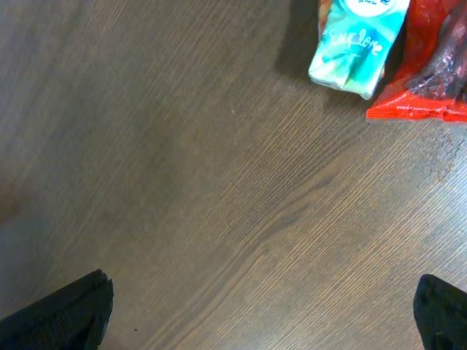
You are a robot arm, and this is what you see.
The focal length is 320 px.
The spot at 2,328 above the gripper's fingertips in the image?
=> no
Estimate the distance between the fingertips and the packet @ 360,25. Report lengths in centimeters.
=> 21.3
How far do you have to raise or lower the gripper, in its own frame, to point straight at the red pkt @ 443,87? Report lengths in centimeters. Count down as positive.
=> -3.5
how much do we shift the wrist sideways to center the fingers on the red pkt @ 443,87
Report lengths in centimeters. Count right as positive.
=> +12.7
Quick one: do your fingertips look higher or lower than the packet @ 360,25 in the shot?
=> lower
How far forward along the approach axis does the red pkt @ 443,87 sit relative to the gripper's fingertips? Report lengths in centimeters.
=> 15.6
